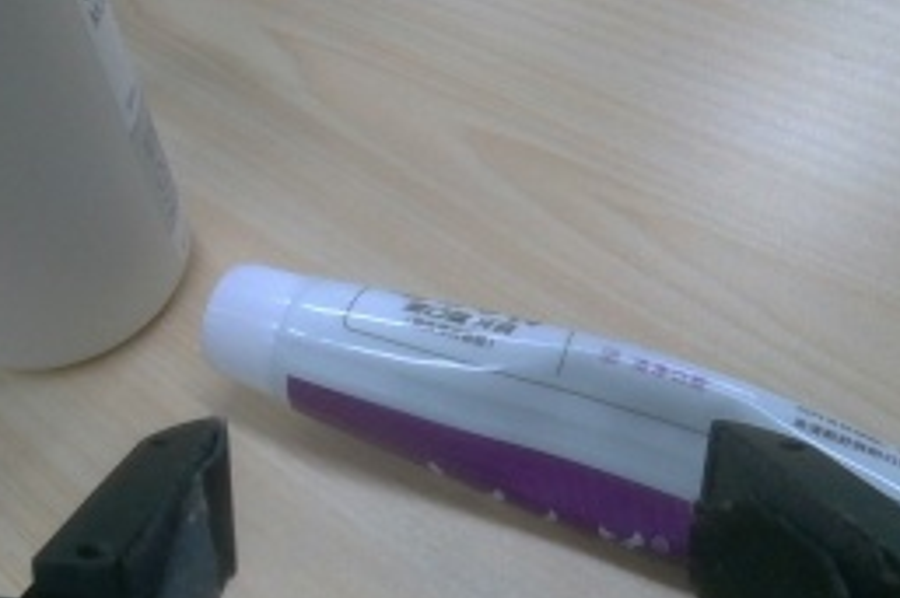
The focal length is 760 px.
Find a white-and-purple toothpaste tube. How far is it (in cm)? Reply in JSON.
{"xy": [541, 410], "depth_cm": 14.6}
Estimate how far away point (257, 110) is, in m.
0.24
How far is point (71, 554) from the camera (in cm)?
6.8
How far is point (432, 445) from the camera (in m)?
0.15
